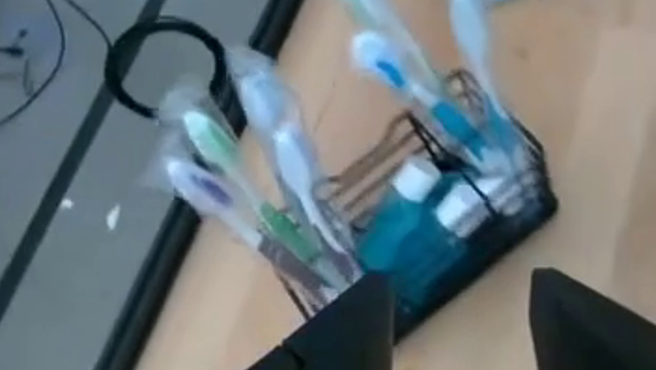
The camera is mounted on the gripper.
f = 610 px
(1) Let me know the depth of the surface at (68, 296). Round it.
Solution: 161cm.
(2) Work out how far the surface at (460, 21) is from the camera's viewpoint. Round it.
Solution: Depth: 26cm.
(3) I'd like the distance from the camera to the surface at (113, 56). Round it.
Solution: Maybe 146cm.
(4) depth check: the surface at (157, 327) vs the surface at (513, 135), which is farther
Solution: That would be the surface at (157, 327).
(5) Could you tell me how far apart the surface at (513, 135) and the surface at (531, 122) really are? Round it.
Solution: Straight line: 11cm.
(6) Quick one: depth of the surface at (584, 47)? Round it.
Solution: Looks like 41cm.
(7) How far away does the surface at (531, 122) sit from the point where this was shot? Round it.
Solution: Looks like 41cm.
